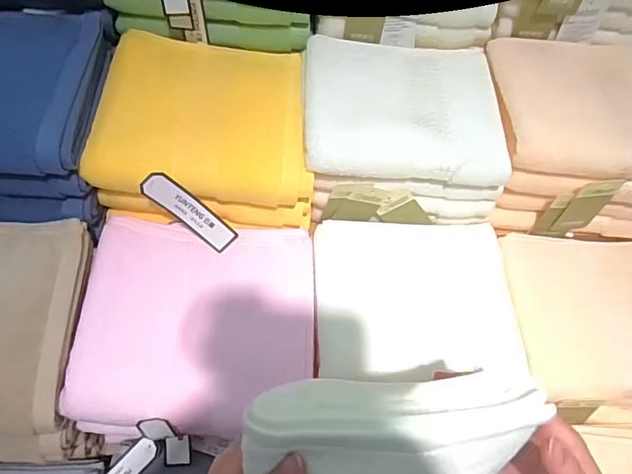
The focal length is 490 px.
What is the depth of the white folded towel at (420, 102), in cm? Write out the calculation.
Opposite edges: (304, 103), (501, 119)
Actual size ≈ 18.6 cm
Apparent size = √((501 - 304)² + (119 - 103)²) = 198 px
Distance from the camera = focal length · actual size / apparent size = 490 · 18.6 / 198 = 46.0 cm
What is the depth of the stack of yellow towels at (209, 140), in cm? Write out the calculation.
Opposite edges: (78, 173), (311, 173)
Actual size ≈ 22.7 cm
Apparent size = 311 - 78 = 233 px
Distance from the camera = focal length · actual size / apparent size = 490 · 22.7 / 233 = 47.7 cm
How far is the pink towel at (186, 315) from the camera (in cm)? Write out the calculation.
Opposite edges: (75, 331), (313, 331)
Actual size ≈ 20.4 cm
Apparent size = 313 - 75 = 238 px
Distance from the camera = focal length · actual size / apparent size = 490 · 20.4 / 238 = 42.0 cm
